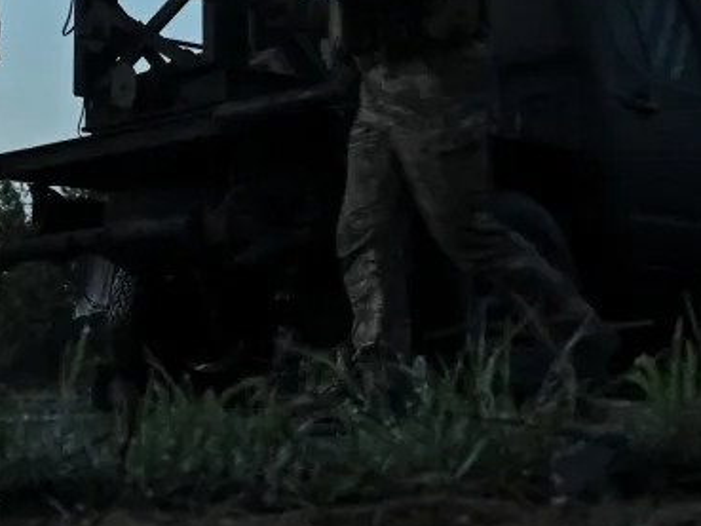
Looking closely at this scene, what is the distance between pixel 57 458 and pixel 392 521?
2.67ft

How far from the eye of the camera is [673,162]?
757cm

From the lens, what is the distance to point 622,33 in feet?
24.9

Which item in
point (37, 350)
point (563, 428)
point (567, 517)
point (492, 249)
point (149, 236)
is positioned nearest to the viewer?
point (567, 517)

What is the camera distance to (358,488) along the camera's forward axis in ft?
11.5

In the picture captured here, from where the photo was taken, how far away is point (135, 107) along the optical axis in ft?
26.2

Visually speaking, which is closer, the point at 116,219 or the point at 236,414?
the point at 236,414

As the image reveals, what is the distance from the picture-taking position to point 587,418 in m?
4.01

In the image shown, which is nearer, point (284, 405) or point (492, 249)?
point (284, 405)

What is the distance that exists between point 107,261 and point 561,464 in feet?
13.8

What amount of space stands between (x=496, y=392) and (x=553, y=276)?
1415 mm

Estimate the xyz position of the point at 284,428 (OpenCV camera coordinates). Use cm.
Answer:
(-13, 33, 398)

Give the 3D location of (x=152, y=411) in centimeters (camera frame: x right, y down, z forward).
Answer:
(-42, 32, 421)

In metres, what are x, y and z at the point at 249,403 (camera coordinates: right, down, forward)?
(-0.23, 0.32, 4.42)

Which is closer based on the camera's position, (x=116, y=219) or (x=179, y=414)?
(x=179, y=414)

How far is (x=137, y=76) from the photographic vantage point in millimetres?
8048

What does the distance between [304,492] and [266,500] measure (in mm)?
71

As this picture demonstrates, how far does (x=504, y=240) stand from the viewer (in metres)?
5.91

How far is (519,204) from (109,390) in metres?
1.96

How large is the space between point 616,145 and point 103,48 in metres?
2.34

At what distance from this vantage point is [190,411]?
13.4 ft

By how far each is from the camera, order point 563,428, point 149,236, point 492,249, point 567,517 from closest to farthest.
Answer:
point 567,517, point 563,428, point 492,249, point 149,236

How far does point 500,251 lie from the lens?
19.3 ft
